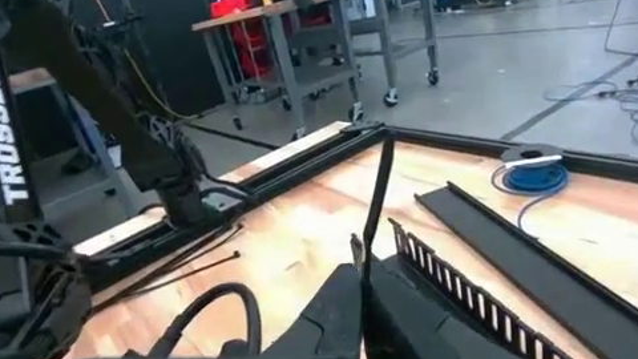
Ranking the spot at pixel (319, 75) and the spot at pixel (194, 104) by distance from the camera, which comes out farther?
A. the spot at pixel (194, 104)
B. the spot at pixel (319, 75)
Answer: A
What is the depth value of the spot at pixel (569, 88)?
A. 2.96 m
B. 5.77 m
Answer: A
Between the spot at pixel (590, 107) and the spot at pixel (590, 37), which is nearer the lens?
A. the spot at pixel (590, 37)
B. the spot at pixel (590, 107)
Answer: B
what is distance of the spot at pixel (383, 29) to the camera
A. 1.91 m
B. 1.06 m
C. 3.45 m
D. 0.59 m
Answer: C
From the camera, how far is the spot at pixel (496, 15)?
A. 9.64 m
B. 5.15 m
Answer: B
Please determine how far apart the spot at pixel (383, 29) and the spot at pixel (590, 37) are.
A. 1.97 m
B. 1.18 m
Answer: A
